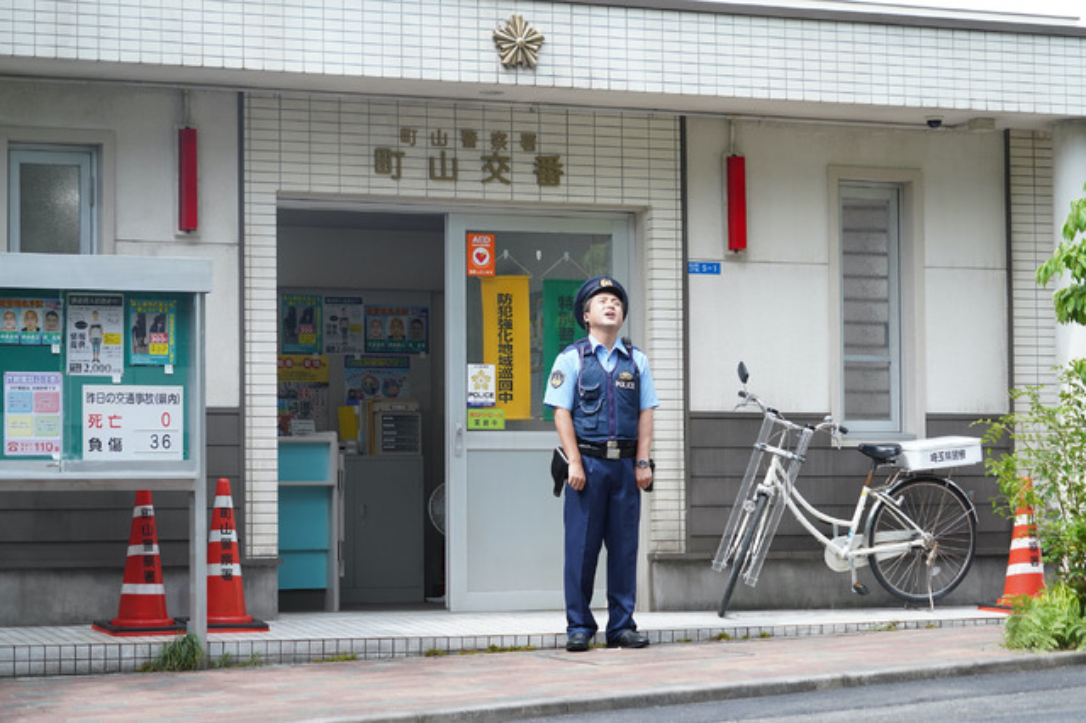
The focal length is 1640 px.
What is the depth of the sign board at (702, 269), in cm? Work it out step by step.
Edges: (687, 268), (721, 268)
Actual size ~ 23.3 cm
Apparent size = 721 - 687 = 34 px
Depth = focal length * actual size / apparent size = 1640 * 23.3 / 34 = 1123.9 cm
